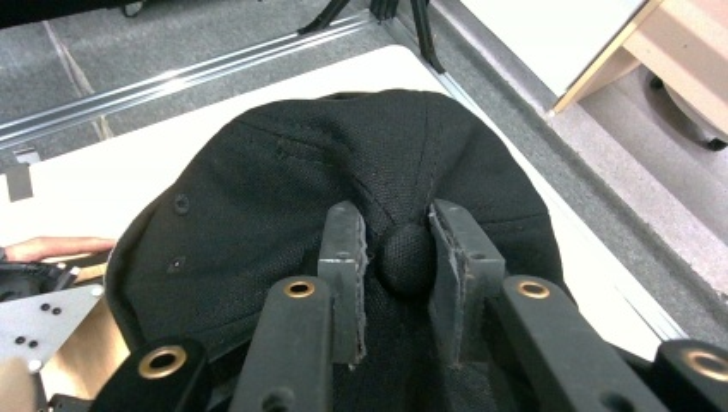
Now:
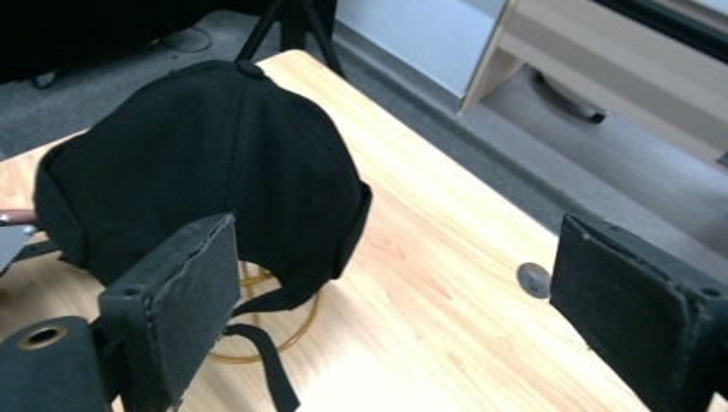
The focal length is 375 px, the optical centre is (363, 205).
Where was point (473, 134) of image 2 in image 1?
[561, 140]
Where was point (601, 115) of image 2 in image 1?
[722, 142]
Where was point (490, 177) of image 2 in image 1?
[570, 194]
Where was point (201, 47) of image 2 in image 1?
out of view
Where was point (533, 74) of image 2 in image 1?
[649, 78]
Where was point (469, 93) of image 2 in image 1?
[569, 92]
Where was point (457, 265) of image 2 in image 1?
hidden
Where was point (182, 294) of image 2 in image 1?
on the gripper
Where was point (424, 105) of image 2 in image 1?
[514, 96]
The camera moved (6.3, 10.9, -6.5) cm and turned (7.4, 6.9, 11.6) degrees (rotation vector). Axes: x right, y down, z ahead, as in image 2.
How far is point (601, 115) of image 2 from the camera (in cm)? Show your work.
In image 1: (722, 142)
Lens distortion: small
With the camera's turn undone = (722, 142) rotated by (-7.4, -6.9, -11.6) degrees = (625, 136)
Parallax in x = 625 − 601 = 24 px
Pixels from centre = 625 − 363 = 262 px
Depth = (focal length × move right − pixels from centre × move ahead) / parallax = (375 × 6.3 − 262 × (-6.5)) / 24 = (2362.5 − (-1703)) / 24 = 4065.5 / 24 = 169.4 cm
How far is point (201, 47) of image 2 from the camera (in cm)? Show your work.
In image 1: out of view, so can't triangulate
Depth by eye ≈ 160.8 cm
